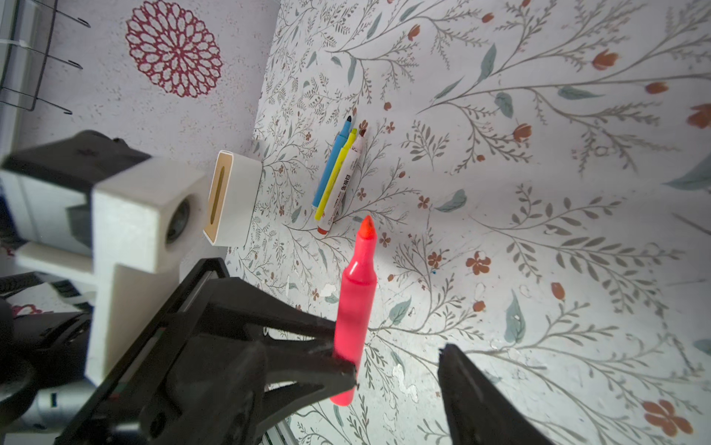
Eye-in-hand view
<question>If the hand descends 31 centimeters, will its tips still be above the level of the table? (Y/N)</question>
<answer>N</answer>
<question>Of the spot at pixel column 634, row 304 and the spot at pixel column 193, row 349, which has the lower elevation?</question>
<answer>the spot at pixel column 634, row 304</answer>
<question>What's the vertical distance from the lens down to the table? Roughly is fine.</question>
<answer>roughly 20 centimeters</answer>
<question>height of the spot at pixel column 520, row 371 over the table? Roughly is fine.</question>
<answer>roughly 0 centimeters</answer>
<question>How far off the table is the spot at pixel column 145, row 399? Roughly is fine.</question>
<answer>roughly 18 centimeters</answer>
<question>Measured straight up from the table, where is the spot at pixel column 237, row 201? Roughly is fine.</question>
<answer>roughly 4 centimeters</answer>
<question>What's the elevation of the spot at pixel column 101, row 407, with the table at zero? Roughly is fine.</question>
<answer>roughly 20 centimeters</answer>
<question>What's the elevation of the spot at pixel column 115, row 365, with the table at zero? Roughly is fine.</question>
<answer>roughly 19 centimeters</answer>
